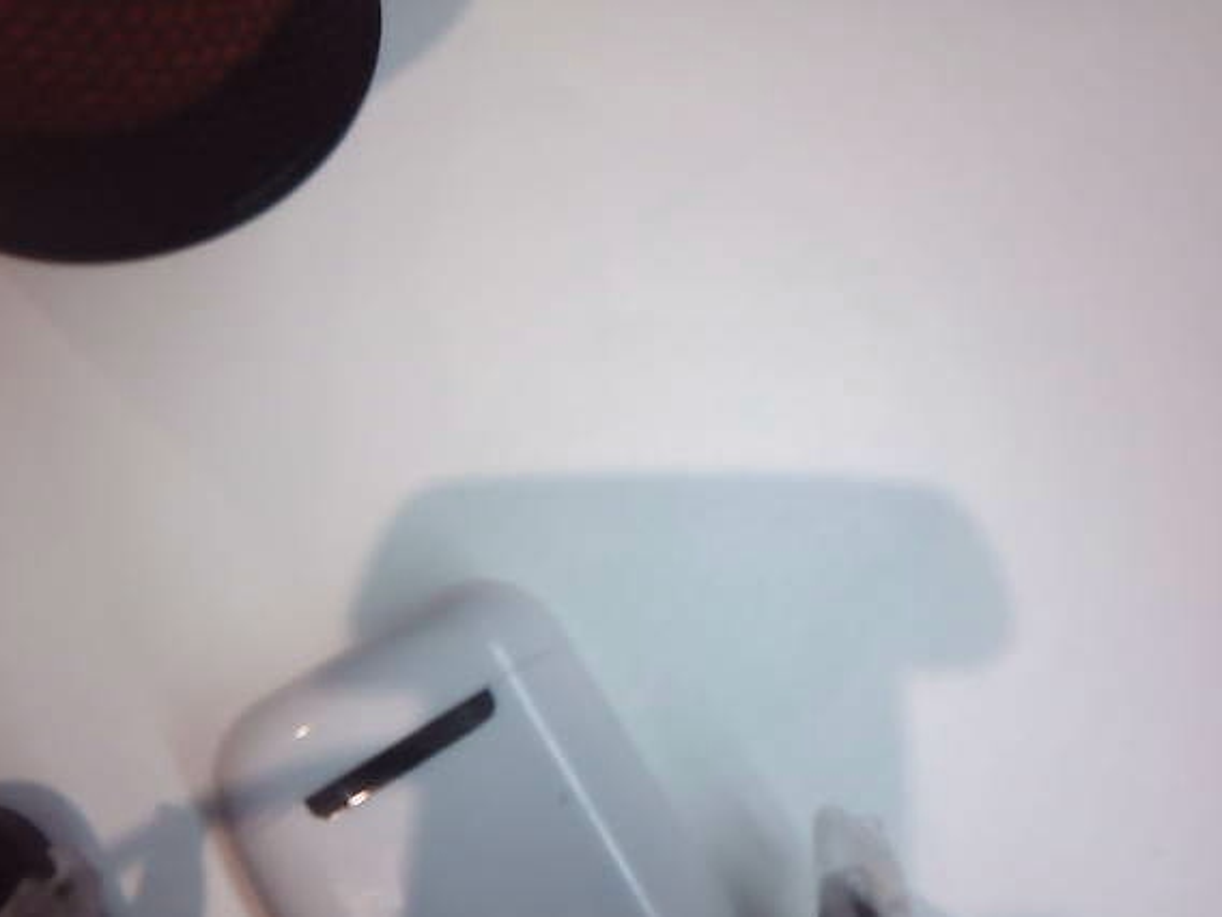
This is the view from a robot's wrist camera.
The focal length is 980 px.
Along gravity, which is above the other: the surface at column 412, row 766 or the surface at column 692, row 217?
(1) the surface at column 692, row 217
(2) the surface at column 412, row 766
2
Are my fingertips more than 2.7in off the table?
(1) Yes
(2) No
2
